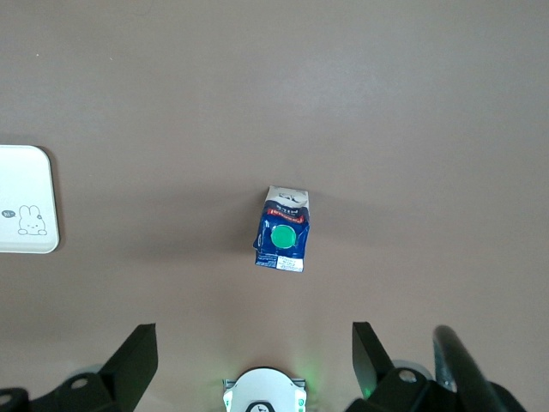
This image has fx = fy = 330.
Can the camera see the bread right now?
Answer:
Nope.
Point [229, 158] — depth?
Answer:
63.5 centimetres.
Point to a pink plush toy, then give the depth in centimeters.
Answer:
Not visible.
